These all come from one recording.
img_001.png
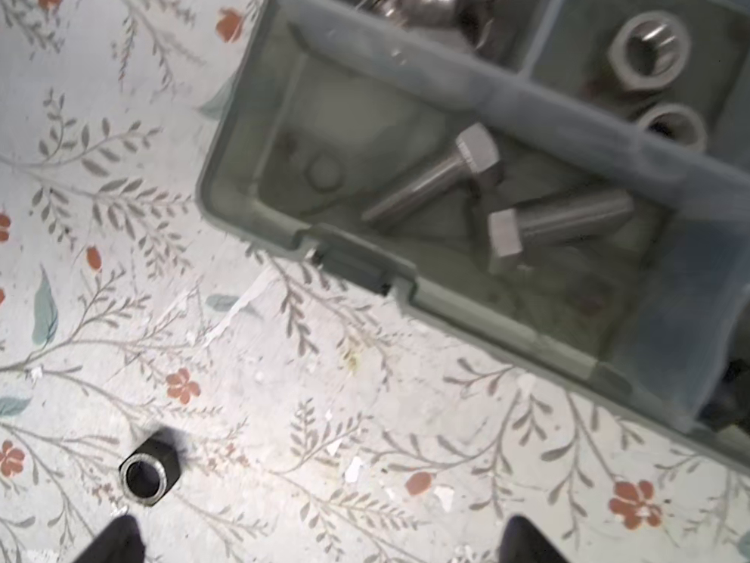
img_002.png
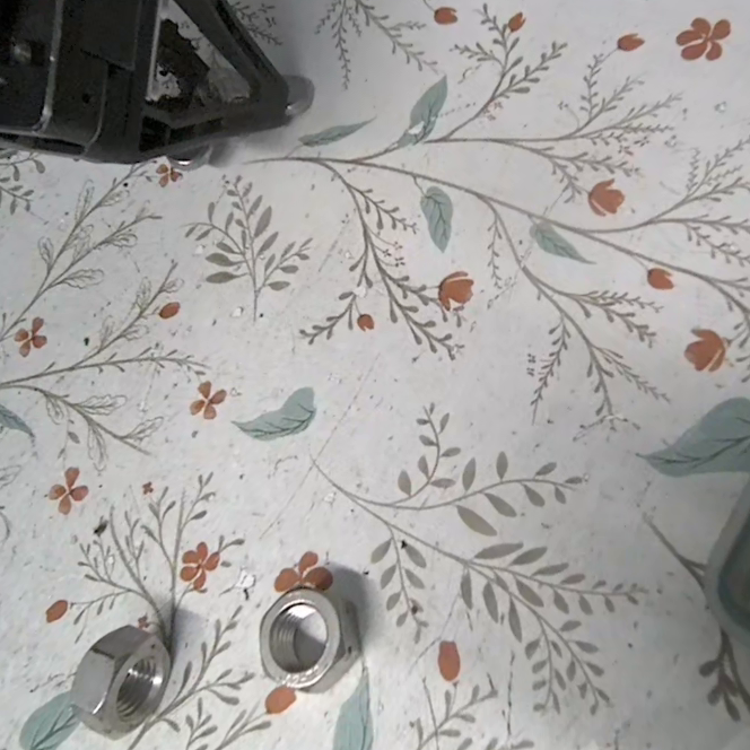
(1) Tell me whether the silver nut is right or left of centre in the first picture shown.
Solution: right
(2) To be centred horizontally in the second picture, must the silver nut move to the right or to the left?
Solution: right
